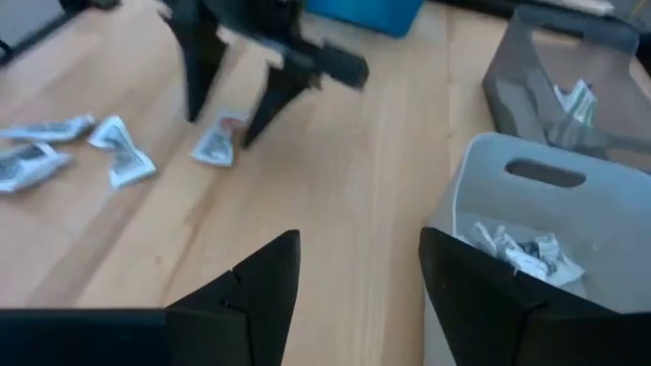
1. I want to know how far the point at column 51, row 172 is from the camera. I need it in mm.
241
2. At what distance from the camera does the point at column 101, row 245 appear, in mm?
218
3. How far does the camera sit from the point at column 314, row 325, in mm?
209
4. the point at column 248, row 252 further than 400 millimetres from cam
nope
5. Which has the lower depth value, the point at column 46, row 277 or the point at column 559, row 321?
point at column 559, row 321
